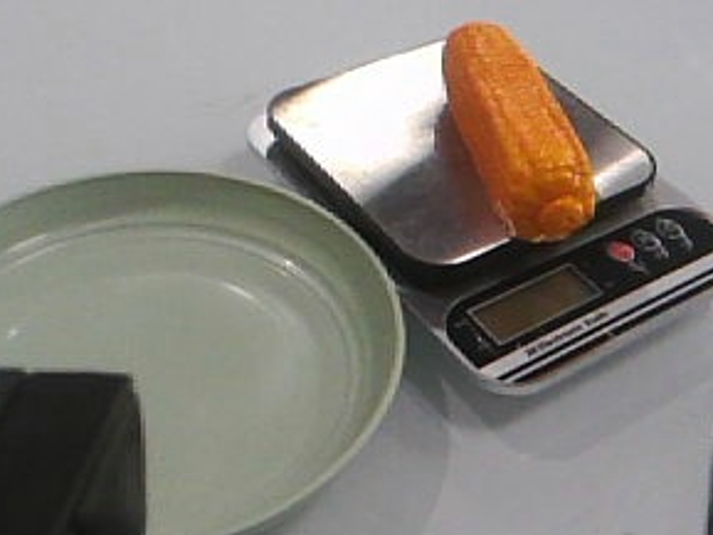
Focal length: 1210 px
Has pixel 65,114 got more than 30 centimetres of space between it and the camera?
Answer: Yes.
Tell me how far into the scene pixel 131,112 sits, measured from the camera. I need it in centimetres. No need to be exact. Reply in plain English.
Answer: The camera sees pixel 131,112 at a depth of 61 centimetres.
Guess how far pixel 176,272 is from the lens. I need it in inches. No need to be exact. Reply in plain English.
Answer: Pixel 176,272 lies at roughly 20 inches from the camera.
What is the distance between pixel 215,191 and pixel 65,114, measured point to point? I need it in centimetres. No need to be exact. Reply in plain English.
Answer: The straight-line distance between pixel 215,191 and pixel 65,114 is 13 centimetres.
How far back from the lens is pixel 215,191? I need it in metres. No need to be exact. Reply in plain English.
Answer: Pixel 215,191 appears at a camera distance of 0.53 metres.
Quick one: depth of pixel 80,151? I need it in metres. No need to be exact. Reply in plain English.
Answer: In this image, the depth of pixel 80,151 is roughly 0.59 metres.
